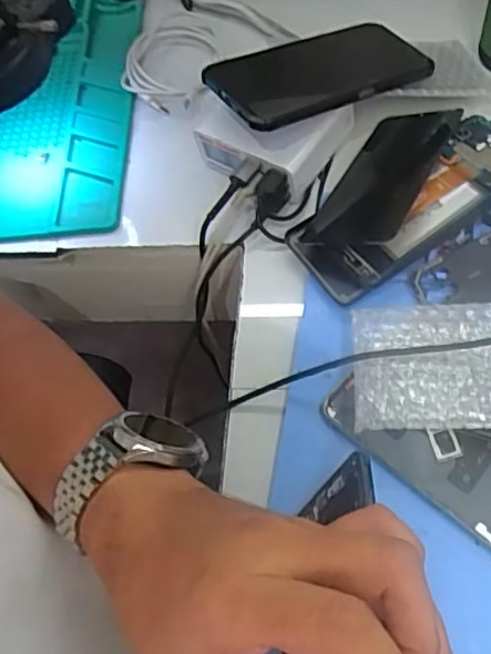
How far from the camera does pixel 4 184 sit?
1.711 ft

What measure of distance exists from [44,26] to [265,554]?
0.35 m

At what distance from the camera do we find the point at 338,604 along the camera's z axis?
7.93 inches

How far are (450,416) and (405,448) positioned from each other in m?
0.04

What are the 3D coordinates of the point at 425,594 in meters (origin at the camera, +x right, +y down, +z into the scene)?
(0.063, 0.092, 0.209)

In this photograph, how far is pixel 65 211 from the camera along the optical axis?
501mm

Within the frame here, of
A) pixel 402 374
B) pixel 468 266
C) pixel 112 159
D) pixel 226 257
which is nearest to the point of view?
pixel 402 374

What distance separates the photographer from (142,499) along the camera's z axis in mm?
286

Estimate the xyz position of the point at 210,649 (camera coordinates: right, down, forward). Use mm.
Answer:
(-10, 112, 223)

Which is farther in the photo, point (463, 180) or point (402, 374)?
point (463, 180)

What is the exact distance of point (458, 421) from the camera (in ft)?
1.11

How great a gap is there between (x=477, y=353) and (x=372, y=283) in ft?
0.27

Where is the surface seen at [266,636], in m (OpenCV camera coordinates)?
(0.008, 0.103, 0.210)

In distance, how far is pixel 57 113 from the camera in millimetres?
553

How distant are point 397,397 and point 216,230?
0.19 m

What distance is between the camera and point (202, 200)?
1.651 ft

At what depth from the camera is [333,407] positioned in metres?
0.38

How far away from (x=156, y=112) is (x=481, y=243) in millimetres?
289

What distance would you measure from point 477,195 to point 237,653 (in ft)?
1.04

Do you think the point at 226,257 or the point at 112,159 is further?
the point at 112,159

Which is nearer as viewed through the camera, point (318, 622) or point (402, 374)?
point (318, 622)

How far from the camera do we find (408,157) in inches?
19.09

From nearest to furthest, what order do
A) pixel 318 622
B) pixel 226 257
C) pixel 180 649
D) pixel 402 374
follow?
pixel 318 622, pixel 180 649, pixel 402 374, pixel 226 257
